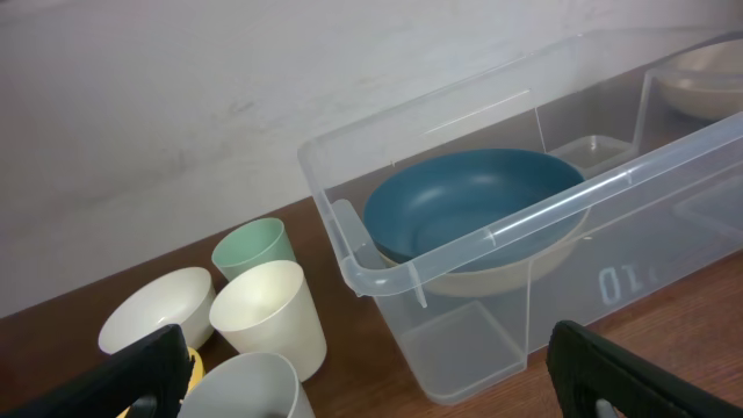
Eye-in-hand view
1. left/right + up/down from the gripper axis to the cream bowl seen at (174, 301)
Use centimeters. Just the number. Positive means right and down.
-23.3, 21.8
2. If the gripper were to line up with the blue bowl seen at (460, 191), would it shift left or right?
right
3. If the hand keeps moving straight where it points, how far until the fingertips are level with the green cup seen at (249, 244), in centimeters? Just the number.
27.3
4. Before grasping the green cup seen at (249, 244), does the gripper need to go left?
yes
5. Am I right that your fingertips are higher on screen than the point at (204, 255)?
no
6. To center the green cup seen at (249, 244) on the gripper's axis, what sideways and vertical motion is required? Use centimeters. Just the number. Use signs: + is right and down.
-13.2, 13.7
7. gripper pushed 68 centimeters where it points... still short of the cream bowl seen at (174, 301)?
no
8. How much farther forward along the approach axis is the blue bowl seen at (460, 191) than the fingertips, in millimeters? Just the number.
324
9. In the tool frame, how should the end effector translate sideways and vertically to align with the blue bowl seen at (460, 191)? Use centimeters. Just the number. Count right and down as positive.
9.9, 9.7
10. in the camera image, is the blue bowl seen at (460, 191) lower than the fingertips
no
